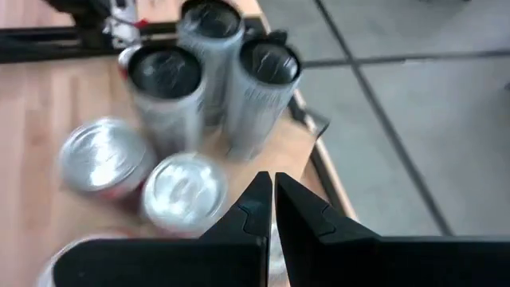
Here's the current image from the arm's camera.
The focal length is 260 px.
Considering the gripper fingers open to 0.1 metres, is the silver Diet Coke can at [162, 71] too wide to fit between them? no
Determine whether the silver Diet Coke can at [162, 71] must move left or right to become horizontally centred in the image. right
Is the silver lid at [103, 151] located up or down from the silver Diet Coke can at [162, 71], as seen in the picture? down
hey, quick one: which side does the silver lid at [103, 151] need to scoot toward to be centred horizontally in the picture? right
